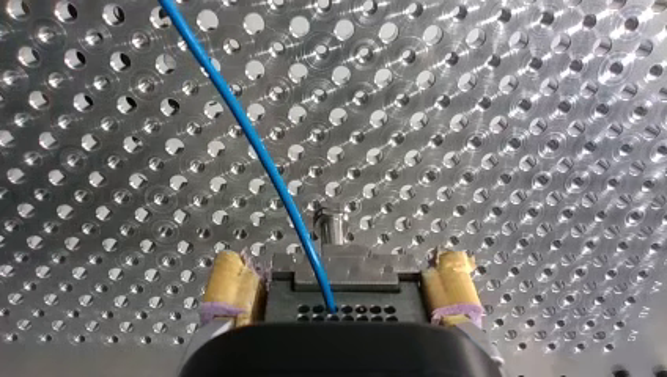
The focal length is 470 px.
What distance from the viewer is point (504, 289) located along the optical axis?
0.298 metres

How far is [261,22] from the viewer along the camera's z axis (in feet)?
0.706

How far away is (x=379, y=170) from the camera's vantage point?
0.254m

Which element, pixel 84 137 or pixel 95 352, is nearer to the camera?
pixel 84 137

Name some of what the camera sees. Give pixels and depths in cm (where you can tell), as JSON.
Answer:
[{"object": "small post", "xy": [331, 225], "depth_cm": 25.4}, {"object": "dark grey block", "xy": [370, 272]}, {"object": "blue cable", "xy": [252, 142]}]

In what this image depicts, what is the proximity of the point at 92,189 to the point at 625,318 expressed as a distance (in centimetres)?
33.6

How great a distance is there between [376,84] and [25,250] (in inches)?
8.49

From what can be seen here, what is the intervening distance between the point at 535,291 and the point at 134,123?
0.830 ft

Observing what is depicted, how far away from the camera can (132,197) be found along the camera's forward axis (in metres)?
0.255

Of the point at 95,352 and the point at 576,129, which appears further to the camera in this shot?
the point at 95,352

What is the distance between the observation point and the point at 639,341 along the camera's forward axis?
12.77 inches

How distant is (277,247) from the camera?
0.274 metres

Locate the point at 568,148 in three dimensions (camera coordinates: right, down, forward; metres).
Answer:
(0.124, -0.028, 0.253)

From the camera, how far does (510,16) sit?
0.719 ft

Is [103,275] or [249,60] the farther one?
[103,275]

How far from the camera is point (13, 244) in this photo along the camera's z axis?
0.266 m

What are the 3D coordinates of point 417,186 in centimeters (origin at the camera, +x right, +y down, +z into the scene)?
(4.5, -0.9, 25.9)

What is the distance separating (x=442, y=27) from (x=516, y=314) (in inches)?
7.52
